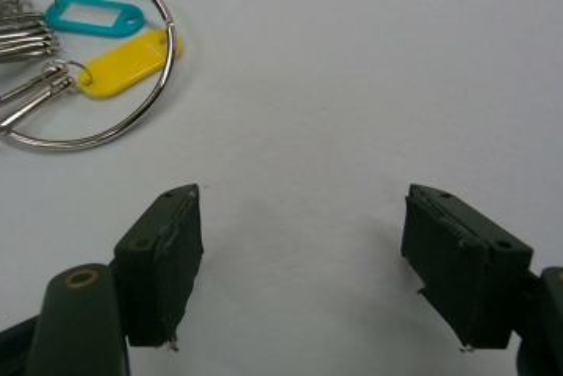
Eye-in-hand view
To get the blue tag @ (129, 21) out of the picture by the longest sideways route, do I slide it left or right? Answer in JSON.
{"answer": "right"}

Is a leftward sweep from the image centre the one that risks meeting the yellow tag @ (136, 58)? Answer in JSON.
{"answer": "yes"}

